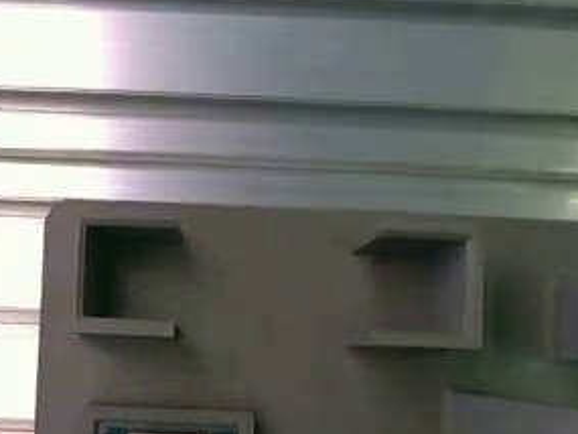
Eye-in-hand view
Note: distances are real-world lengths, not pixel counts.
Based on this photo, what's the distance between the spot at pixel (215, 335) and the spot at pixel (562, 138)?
approximately 146 mm
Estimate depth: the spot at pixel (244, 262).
approximately 284 mm
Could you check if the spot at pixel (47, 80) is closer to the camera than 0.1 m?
nope
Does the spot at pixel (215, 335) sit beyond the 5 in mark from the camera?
yep
